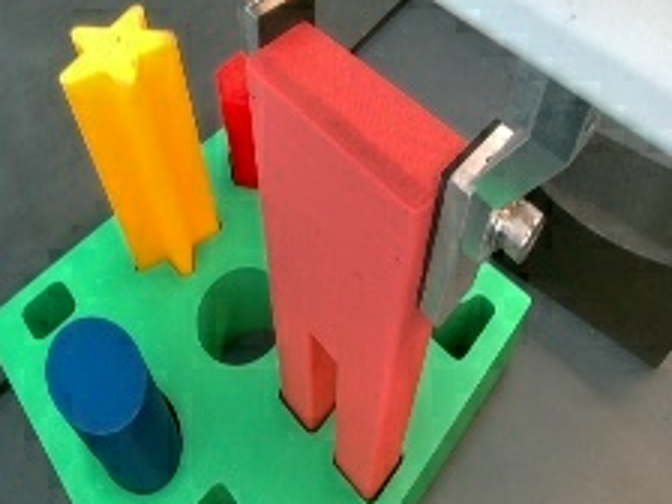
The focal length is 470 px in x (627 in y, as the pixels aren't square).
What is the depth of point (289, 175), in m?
0.15
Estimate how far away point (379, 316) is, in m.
0.14
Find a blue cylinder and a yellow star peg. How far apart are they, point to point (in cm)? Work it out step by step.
Blue cylinder: at (97, 376), depth ≈ 19.8 cm
Yellow star peg: at (127, 91), depth ≈ 21.2 cm
Difference in the image plane ≈ 9.6 cm
Depth difference = 21.2 − 19.8 = 1.4 cm
Total distance = √(difference in the image plane² + depth difference²) = √(9.6² + 1.4²) = 9.7 cm
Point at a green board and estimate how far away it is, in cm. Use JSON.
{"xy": [247, 463], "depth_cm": 23.1}
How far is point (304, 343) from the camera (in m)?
0.20
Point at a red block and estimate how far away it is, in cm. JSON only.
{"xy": [349, 166], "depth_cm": 12.4}
